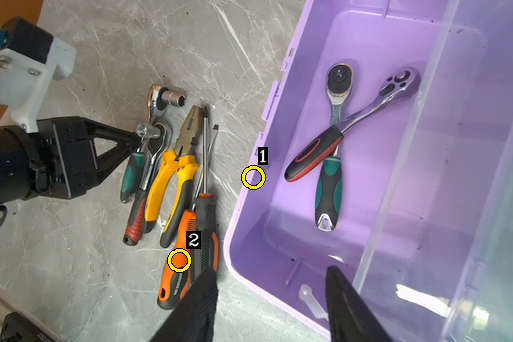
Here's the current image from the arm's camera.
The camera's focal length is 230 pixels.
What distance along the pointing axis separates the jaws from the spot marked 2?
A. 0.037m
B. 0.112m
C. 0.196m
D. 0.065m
B

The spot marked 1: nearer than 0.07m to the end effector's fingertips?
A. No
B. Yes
A

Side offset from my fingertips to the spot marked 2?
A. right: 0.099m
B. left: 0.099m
B

